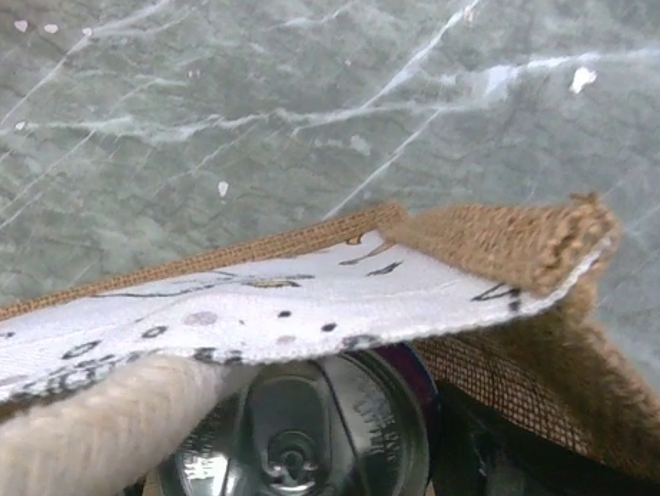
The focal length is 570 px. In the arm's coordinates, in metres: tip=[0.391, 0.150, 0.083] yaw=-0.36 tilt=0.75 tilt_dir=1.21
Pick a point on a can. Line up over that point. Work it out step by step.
Can: pixel (298, 482)
Spot straight below the gripper: (299, 384)
Offset right in the image: about 0.000 m
Offset up in the image: about -0.013 m
Image right, in the arm's axes = (cos(yaw), sin(yaw)) = (cos(-0.36), sin(-0.36)) = (0.936, -0.352)
Image up, in the arm's axes = (-sin(yaw), cos(yaw)) = (0.352, 0.936)
Move = offset right * image right + offset up * image up = 0.000 * (0.936, -0.352) + (-0.013) * (0.352, 0.936) = (-0.005, -0.012) m
Target = tip + move = (0.391, 0.150) + (-0.005, -0.012) = (0.386, 0.138) m
Length of the move = sqrt((-0.005)^2 + (-0.012)^2) = 0.013 m
Lined up already (within 0.02 m)? 0.013 < 0.02, so yes
